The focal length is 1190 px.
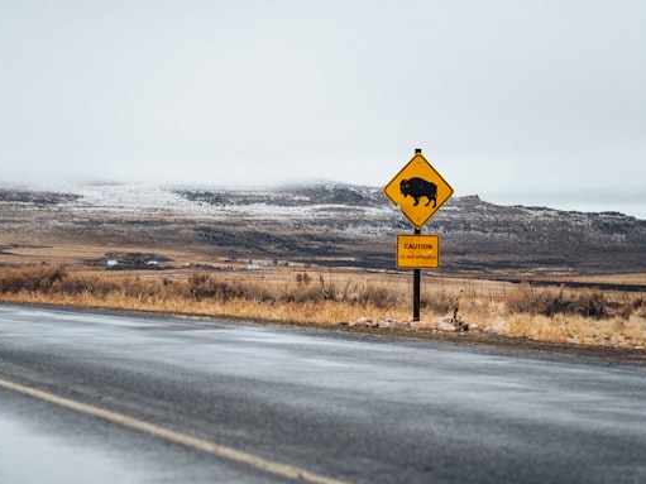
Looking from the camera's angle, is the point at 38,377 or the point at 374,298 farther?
the point at 374,298

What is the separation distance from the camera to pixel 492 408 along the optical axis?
10437mm

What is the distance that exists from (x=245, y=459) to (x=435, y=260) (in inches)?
725

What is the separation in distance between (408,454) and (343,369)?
620 centimetres

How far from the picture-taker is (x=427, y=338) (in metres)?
21.0

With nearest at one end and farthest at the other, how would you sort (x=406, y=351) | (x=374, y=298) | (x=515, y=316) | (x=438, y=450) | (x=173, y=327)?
(x=438, y=450)
(x=406, y=351)
(x=173, y=327)
(x=515, y=316)
(x=374, y=298)

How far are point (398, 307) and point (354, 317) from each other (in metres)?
5.84

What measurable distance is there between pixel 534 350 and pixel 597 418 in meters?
8.69

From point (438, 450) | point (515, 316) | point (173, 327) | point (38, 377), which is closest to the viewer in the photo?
point (438, 450)

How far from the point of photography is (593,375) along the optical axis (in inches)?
548

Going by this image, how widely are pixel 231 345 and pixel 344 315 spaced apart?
9723mm

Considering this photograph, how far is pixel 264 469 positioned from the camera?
736 cm

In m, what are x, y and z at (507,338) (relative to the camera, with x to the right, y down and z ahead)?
(3.32, 1.73, 21.30)

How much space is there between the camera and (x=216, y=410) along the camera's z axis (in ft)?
33.1

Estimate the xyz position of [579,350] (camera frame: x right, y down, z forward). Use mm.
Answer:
(4039, 1713, 18638)

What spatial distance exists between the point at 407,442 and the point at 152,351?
840 cm

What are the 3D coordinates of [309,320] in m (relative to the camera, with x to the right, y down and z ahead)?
(-0.30, 1.71, 25.85)

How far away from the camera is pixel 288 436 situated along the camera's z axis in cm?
863

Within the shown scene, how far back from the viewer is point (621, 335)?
75.8ft

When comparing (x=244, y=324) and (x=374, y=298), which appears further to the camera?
(x=374, y=298)

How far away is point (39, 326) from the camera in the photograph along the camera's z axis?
72.1 ft

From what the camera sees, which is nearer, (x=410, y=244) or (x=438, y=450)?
(x=438, y=450)

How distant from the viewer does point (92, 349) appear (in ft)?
54.2
